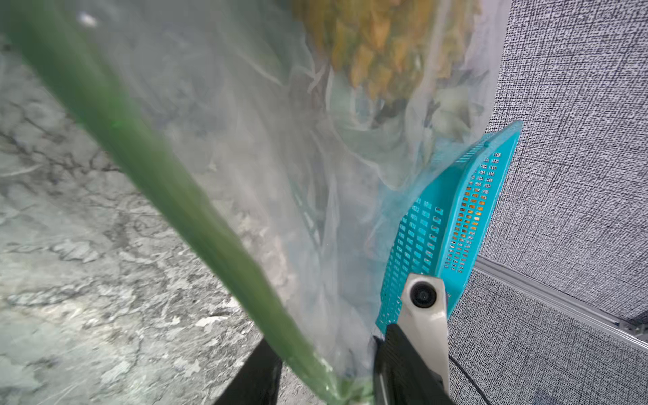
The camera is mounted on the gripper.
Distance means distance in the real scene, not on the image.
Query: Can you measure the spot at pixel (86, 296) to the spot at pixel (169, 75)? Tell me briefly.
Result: They're about 11.4 cm apart.
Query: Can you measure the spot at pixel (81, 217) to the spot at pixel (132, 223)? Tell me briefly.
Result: They're about 1.9 cm apart.
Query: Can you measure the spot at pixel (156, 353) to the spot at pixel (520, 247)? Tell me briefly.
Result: They're about 84.5 cm apart.
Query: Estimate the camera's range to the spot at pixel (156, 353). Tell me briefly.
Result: Roughly 15.5 cm from the viewpoint.
